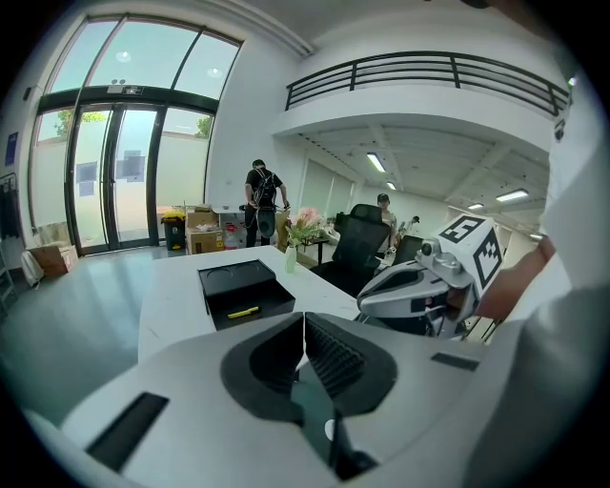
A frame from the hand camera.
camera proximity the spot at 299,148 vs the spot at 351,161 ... spot at 299,148
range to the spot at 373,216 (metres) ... 1.36
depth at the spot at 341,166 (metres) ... 4.62
